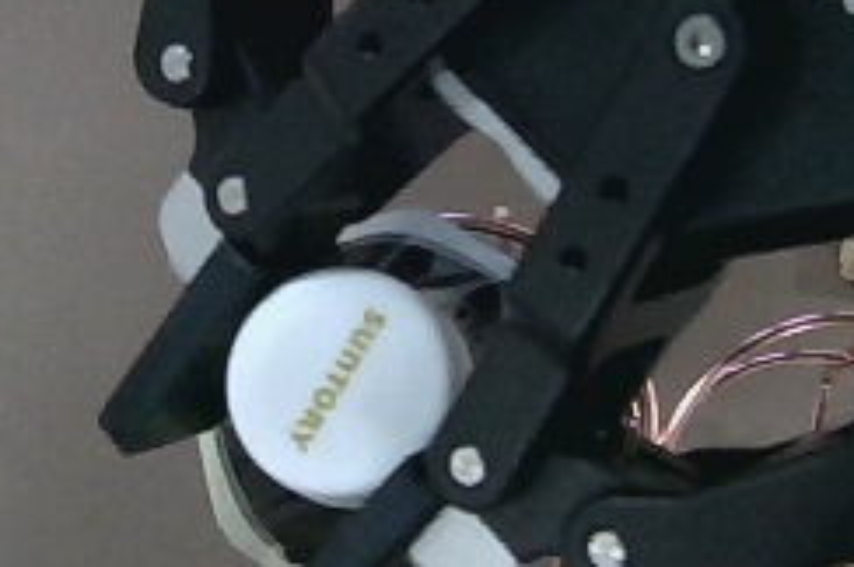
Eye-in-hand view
Edge to edge, how wide is the white cap at [337, 383], in centimeters?
Answer: approximately 2.9 cm
